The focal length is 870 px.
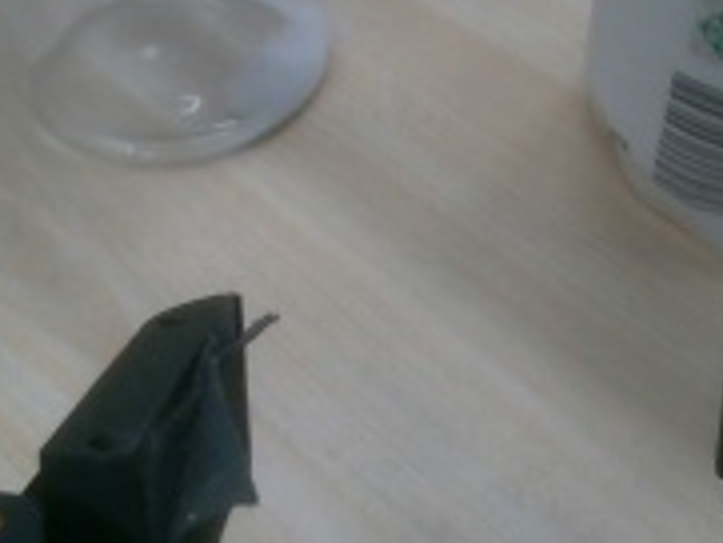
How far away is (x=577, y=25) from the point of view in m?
0.240

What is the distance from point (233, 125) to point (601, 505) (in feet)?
0.385

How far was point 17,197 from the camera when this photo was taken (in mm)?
205

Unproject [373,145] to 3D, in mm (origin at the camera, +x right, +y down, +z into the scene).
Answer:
(3, -30, 213)

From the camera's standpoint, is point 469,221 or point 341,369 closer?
point 341,369

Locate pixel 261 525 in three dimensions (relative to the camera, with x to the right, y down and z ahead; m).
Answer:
(-0.017, 0.045, 0.153)

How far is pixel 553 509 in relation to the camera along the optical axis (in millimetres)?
153

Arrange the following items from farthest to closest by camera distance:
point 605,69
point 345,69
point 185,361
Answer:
point 345,69
point 605,69
point 185,361

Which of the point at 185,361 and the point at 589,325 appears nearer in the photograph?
the point at 185,361

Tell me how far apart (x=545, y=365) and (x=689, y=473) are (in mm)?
34

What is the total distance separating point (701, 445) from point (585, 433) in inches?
0.86

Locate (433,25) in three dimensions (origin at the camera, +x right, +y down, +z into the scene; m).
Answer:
(0.020, -0.068, 0.241)

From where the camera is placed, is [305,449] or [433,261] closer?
[305,449]

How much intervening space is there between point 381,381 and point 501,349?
1.00 inches

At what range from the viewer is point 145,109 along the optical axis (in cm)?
19.4

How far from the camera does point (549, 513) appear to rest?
153mm

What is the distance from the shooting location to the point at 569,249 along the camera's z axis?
0.190 m

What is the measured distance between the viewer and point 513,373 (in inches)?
6.73

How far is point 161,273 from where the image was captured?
190 mm

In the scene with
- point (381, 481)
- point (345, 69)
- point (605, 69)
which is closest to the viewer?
point (381, 481)

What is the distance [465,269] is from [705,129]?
0.056 m

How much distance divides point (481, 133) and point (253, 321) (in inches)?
2.98

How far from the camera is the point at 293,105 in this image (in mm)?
214
